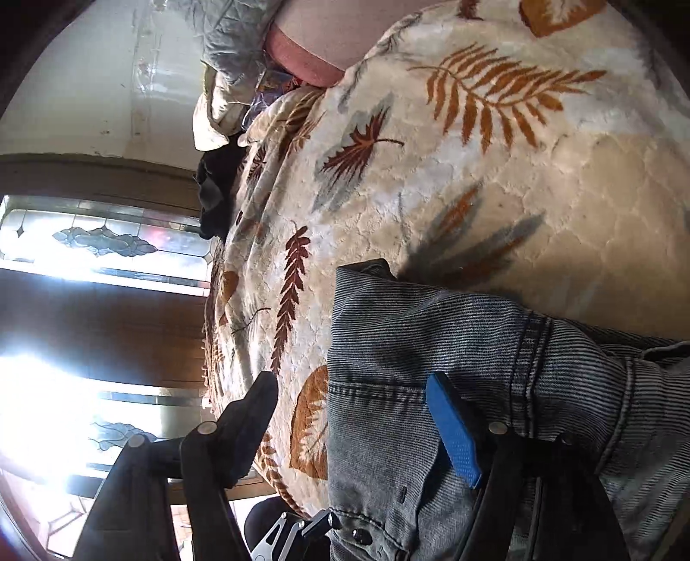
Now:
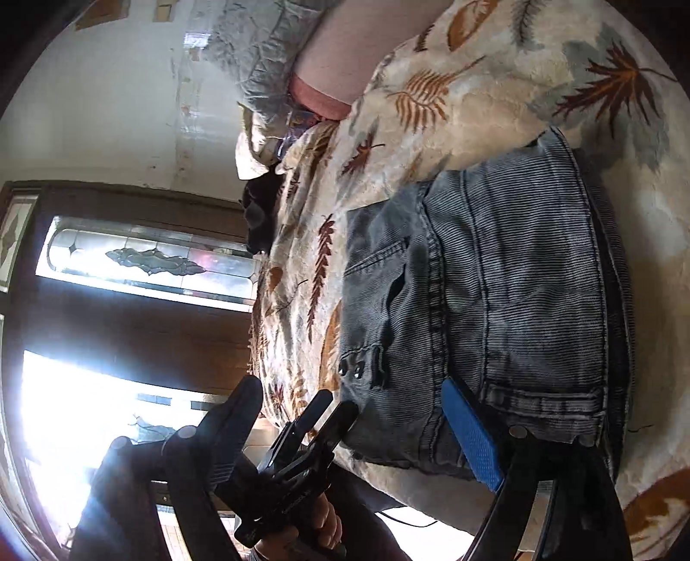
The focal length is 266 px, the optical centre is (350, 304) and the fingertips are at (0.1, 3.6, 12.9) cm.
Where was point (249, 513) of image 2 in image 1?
out of view
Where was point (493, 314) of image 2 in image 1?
out of view
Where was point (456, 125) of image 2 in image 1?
[560, 171]
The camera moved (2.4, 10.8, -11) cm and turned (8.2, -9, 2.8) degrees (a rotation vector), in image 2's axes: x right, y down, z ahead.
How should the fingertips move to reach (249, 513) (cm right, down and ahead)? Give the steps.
Same point in image 1: out of view, so can't triangulate
Estimated depth ≈ 15.1 cm
Right of the camera ≈ -8.0 cm
Down from the camera ≈ 16.6 cm
From the fingertips = (right, down, depth) - fingertips = (-8.0, 16.6, 15.1) - (0.1, 3.6, 12.9) = (-8.1, 13.0, 2.2) cm
Is that point where the fingertips would close? no
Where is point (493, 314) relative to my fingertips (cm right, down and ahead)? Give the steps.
Same point in image 1: out of view, so can't triangulate
Estimated depth ≈ 12.1 cm
Right of the camera ≈ 7.3 cm
Down from the camera ≈ 0.5 cm
From the fingertips = (right, down, depth) - fingertips = (7.3, 0.5, 12.1) - (0.1, 3.6, 12.9) = (7.2, -3.1, -0.8) cm
Is that point where the fingertips would close? no
